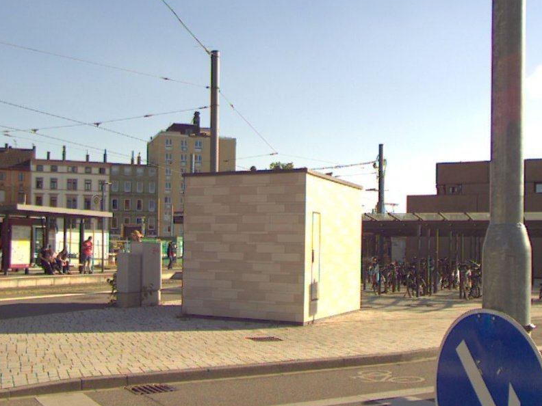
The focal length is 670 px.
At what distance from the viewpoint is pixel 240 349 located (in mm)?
8955

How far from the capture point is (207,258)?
13584mm

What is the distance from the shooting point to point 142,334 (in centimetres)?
1010

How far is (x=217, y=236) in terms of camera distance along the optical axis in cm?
1354

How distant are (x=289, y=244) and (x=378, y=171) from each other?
25.5 m

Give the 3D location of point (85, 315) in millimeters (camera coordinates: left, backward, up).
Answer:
(3423, -12158, -1990)

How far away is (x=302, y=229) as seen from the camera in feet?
42.3

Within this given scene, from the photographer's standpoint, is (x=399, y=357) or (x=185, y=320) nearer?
(x=399, y=357)

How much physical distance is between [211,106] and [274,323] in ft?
31.5

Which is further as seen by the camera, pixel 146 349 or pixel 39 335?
pixel 39 335

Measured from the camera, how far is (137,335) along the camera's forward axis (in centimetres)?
984

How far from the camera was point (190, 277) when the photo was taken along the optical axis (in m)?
13.7

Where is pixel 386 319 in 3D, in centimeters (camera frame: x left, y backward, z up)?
(-215, -1274, -211)

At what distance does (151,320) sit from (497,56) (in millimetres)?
10393

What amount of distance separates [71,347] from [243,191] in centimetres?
550

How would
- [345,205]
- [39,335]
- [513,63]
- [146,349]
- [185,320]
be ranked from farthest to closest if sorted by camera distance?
[345,205]
[185,320]
[39,335]
[146,349]
[513,63]

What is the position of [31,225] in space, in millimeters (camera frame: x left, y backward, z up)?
(11872, -32613, -1062)

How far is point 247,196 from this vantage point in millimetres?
13307

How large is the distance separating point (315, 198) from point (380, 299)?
632 centimetres

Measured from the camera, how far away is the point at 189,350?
871 centimetres

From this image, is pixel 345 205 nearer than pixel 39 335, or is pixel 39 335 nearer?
pixel 39 335

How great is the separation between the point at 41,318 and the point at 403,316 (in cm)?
685

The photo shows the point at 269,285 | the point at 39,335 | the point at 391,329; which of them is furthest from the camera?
the point at 269,285
